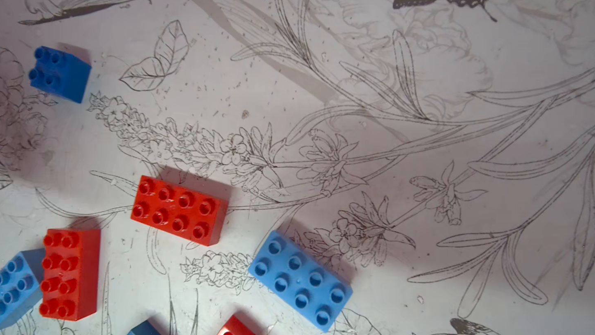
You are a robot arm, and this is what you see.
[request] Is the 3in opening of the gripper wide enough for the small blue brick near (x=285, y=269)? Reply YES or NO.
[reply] YES
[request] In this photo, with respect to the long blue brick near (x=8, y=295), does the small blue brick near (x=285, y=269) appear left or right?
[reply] right
